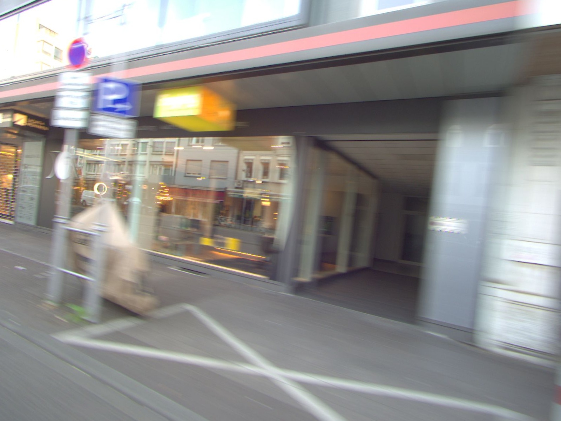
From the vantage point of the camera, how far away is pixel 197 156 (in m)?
11.3

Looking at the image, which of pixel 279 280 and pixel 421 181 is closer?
pixel 279 280

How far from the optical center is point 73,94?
172 inches

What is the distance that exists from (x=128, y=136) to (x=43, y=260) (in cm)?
473

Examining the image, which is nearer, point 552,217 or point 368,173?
point 552,217

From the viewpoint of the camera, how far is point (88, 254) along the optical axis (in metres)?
4.20

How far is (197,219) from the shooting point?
15610 millimetres

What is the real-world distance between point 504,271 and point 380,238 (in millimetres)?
10779

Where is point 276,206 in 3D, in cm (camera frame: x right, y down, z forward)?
(-16, -16, 1322)

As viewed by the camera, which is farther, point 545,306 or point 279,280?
point 279,280

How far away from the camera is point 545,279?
477 centimetres

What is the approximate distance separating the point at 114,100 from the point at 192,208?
12.0m

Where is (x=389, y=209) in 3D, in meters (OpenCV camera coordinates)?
(4.81, -0.02, 15.72)

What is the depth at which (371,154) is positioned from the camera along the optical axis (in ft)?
26.6

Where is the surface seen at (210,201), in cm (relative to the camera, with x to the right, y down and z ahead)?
(-304, -38, 1490)

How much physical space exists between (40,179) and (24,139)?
6.22ft

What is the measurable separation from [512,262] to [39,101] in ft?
34.1

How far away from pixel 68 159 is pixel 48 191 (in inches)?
56.8

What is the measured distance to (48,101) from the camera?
26.8ft

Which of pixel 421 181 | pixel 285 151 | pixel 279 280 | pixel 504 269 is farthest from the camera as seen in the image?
pixel 421 181

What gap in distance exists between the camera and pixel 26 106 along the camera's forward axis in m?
8.92

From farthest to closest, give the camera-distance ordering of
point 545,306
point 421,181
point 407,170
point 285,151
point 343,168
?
point 421,181 > point 343,168 > point 407,170 > point 285,151 > point 545,306

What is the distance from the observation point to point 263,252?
9283 mm
